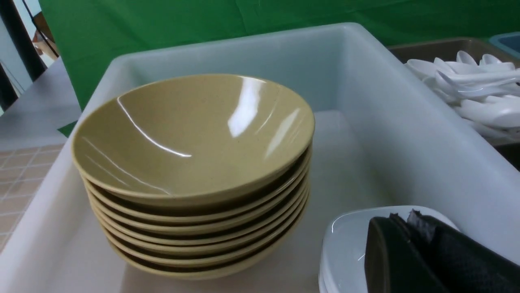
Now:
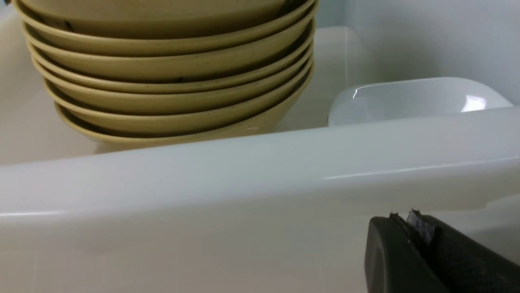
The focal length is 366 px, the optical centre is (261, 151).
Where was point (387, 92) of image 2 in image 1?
[363, 219]
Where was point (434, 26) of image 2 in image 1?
[403, 146]
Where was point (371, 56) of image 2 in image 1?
[357, 148]
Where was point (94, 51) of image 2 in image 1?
[148, 221]
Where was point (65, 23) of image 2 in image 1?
[127, 203]
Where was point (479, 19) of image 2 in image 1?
[435, 157]
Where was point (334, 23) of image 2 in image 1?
[326, 110]
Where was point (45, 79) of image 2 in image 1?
[106, 228]
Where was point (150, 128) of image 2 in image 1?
[185, 267]
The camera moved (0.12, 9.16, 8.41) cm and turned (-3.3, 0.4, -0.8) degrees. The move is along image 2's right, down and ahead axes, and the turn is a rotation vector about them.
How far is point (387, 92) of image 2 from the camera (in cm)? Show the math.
In image 1: (363, 219)
Lens distortion: small
Without the rotation = (363, 219) rotated by (3.3, -0.4, 0.8) degrees = (359, 199)
Parallax in y = 199 - 92 = 107 px
Pixels from centre = 199 - 151 = 48 px
Depth = (focal length * move down - pixels from centre * move ahead) / parallax = (366 * 9.16 - 48 * 8.41) / 107 = (3352.56 - 403.68) / 107 = 2948.88 / 107 = 27.6 cm
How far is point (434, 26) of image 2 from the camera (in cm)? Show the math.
In image 1: (403, 146)
Lens distortion: small
Without the rotation = (403, 146) rotated by (3.3, -0.4, 0.8) degrees = (401, 127)
Parallax in y = 127 - 26 = 101 px
Pixels from centre = 127 - 151 = -24 px
Depth = (focal length * move down - pixels from centre * move ahead) / parallax = (366 * 9.16 - (-24) * 8.41) / 101 = (3352.56 - (-201.84)) / 101 = 3554.4 / 101 = 35.2 cm
